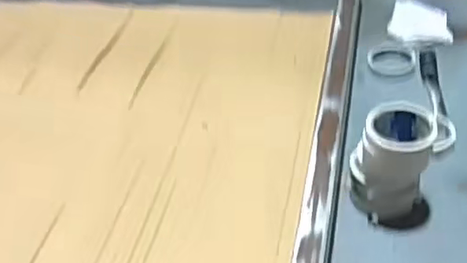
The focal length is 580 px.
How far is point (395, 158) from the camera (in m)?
0.77
